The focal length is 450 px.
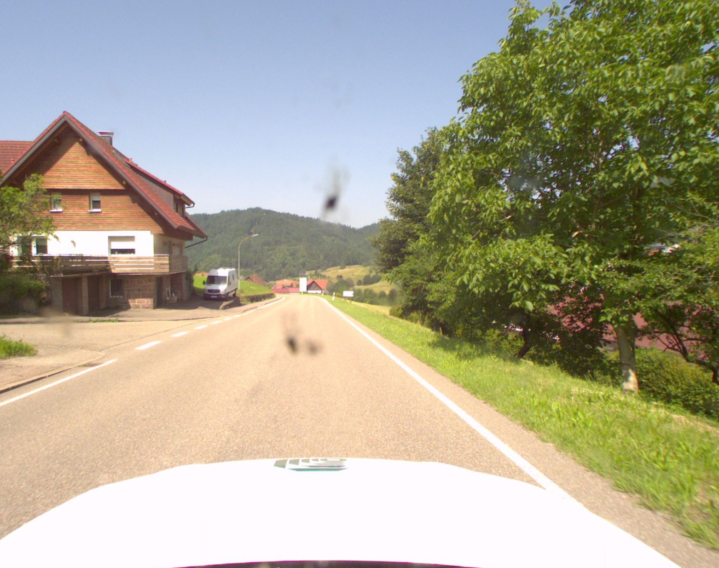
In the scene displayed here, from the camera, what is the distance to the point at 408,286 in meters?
23.0

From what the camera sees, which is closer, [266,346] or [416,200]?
[266,346]

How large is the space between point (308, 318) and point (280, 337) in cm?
907

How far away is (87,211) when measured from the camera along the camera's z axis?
84.7 feet

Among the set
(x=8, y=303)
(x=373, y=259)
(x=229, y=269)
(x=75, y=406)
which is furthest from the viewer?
(x=229, y=269)

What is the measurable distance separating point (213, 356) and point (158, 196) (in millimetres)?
22984

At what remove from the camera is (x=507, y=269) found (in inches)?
357

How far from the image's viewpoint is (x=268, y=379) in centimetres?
743

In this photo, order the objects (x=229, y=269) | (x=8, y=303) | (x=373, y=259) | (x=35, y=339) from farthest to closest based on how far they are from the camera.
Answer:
(x=229, y=269) > (x=373, y=259) > (x=8, y=303) > (x=35, y=339)

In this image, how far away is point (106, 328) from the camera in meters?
14.6

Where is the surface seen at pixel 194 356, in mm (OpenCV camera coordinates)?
(-3815, 1653, 9821)

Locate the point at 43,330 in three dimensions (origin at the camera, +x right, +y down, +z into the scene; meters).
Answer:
(-9.57, 1.39, 12.36)

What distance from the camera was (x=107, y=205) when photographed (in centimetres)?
2605

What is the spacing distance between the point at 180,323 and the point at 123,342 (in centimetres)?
685

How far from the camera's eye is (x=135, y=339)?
12.8 meters

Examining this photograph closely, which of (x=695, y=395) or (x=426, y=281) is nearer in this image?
(x=426, y=281)

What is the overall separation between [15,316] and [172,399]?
1406cm

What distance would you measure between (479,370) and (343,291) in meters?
55.9

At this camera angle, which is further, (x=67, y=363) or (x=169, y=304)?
(x=169, y=304)

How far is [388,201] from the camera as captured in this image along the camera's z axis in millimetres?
26341

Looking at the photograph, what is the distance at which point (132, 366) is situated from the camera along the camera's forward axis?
27.7 ft

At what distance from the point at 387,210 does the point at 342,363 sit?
1844cm

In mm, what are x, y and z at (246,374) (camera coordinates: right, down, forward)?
(-2044, 1604, 7743)
